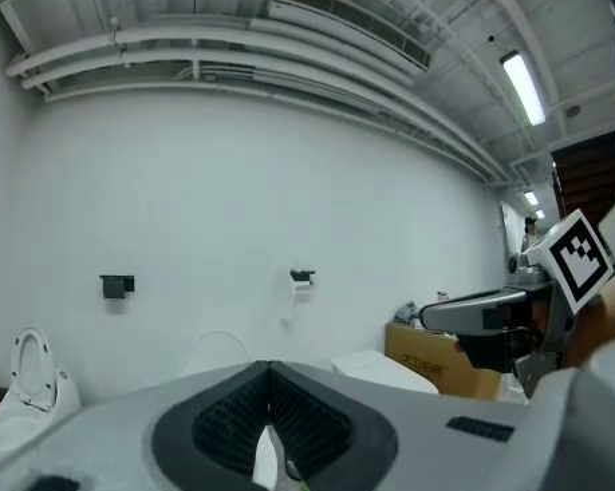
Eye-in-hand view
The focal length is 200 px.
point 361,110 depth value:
1.9 meters.
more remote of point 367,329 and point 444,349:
Point 367,329.
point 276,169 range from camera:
1.4 meters.
